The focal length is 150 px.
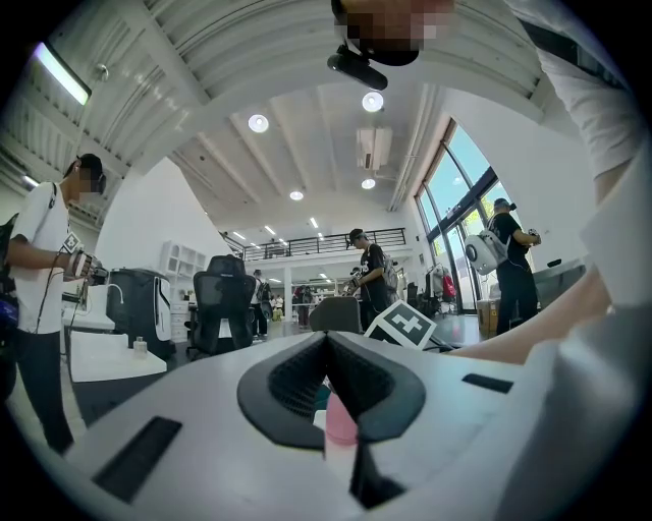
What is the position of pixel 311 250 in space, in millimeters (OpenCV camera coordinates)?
(-606, -307, 6543)

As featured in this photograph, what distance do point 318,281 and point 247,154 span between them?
5.71 metres

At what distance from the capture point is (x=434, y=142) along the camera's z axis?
2.92m

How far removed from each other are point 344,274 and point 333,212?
8.785 feet

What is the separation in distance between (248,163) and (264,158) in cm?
69.7

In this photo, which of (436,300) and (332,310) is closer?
(332,310)

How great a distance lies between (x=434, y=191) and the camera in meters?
3.88

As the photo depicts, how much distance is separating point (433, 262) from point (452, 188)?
2.38 metres

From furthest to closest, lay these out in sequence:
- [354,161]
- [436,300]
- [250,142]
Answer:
[354,161], [250,142], [436,300]

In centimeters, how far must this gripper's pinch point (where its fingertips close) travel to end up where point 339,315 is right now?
112.9

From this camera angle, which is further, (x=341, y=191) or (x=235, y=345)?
(x=341, y=191)

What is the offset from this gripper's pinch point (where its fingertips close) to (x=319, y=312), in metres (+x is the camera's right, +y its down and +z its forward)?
(-0.054, 0.373, 1.032)

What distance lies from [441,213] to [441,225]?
1.199ft

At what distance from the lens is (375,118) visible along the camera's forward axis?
340.5 cm

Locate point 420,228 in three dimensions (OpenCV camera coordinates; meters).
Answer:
(3.312, -1.032, 4.801)

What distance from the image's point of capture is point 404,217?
571.2 centimetres

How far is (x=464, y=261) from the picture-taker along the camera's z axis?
3.04 metres

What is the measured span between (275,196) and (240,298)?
6742 mm

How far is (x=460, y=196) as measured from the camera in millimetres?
2778

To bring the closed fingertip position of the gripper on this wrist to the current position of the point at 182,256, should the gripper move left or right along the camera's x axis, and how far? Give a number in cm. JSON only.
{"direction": "left", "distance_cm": 288.8}

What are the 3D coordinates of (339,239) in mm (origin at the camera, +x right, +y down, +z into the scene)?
(592, -752, 6209)

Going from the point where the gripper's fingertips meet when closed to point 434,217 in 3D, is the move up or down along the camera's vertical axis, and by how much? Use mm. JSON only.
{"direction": "up", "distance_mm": 1350}

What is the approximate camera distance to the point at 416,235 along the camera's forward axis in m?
4.99

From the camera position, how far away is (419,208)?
16.178 ft

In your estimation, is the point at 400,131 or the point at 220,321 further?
the point at 400,131

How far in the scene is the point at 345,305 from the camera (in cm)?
117.3

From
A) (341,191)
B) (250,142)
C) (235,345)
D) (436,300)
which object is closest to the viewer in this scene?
(235,345)
